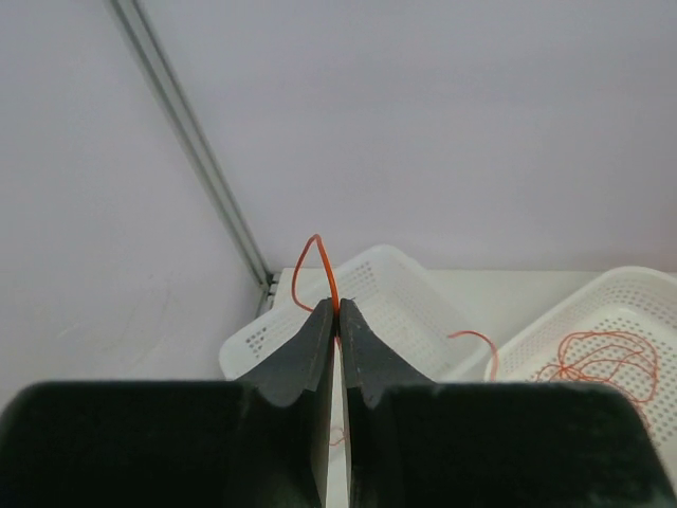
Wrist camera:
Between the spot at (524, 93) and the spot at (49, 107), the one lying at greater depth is the spot at (524, 93).
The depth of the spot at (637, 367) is 0.62 m.
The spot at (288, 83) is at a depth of 0.54 m.
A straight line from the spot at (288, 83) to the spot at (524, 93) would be 0.30 m long.
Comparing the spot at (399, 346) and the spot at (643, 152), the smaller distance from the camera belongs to the spot at (643, 152).
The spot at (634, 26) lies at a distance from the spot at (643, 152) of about 0.18 m.
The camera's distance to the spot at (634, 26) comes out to 0.44 m.
